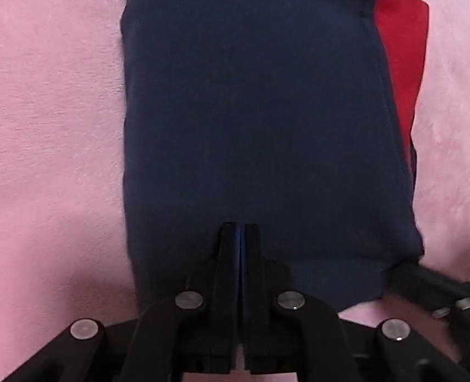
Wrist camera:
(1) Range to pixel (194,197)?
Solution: Its depth is about 13.8 centimetres.
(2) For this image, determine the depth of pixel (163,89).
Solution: I'd say 13.4 centimetres.
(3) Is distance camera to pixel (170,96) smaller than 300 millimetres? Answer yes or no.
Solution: yes
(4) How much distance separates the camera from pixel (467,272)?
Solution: 19.9 centimetres.
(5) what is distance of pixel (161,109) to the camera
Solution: 13.4 centimetres, roughly.
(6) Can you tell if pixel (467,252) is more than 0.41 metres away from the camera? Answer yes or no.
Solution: no
